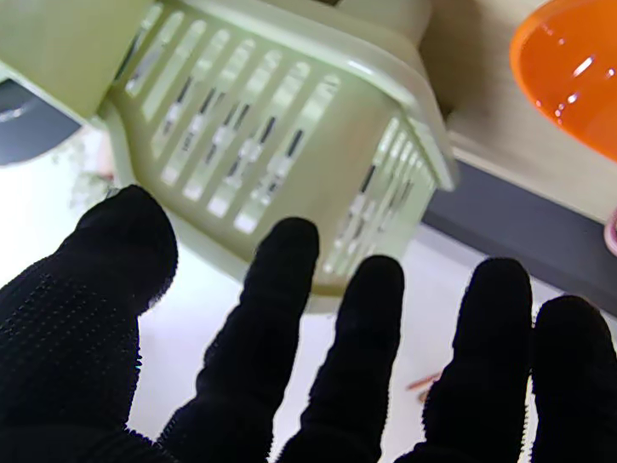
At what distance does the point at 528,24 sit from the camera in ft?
0.52

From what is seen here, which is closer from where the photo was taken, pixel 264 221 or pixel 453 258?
pixel 264 221

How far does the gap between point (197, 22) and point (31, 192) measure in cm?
80.0

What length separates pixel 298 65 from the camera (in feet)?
0.88

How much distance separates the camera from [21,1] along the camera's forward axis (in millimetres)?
259

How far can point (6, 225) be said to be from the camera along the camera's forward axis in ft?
3.07

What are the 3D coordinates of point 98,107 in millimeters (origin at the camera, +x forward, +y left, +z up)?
(294, 132, 78)

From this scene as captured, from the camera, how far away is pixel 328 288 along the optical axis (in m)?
0.28

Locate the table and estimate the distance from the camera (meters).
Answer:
(557, 154), 0.404 meters

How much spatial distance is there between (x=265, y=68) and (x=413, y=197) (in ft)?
0.57

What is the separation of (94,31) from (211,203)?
0.12 metres

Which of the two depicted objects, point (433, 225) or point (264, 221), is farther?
point (433, 225)

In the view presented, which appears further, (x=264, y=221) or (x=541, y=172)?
(x=541, y=172)

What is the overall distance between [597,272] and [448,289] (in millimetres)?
176

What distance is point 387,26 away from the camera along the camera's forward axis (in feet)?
0.86

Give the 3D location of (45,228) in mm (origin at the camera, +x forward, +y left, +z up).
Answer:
(923, 525, 6)

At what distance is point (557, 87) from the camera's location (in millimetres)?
202

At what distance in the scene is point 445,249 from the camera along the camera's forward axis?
2.112 feet
